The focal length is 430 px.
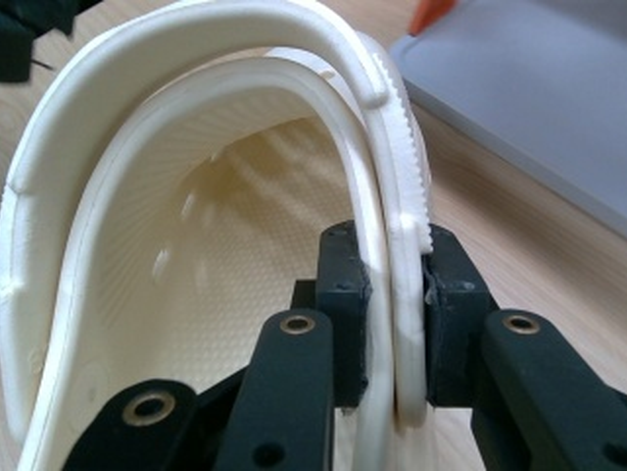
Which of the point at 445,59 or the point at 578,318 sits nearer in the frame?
the point at 578,318

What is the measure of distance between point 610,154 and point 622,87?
0.160 feet

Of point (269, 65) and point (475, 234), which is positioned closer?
point (269, 65)

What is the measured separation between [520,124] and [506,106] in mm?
15

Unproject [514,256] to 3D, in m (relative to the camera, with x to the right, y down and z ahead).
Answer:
(0.095, 0.010, 0.194)

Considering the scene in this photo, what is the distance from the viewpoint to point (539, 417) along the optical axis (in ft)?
0.16

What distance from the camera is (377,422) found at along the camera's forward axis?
0.244ft

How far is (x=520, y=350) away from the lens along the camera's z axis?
0.06 m

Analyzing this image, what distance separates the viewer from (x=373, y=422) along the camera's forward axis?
0.07 metres

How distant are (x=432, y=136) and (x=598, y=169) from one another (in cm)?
8.7

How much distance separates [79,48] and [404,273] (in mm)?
376

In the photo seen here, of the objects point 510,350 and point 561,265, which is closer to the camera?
point 510,350

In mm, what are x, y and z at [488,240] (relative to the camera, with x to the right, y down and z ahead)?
(86, 2, 201)

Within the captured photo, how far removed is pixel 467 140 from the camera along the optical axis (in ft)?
0.76

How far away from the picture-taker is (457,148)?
0.23 m

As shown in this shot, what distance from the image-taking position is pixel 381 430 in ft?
0.24

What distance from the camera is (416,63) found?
0.840 feet
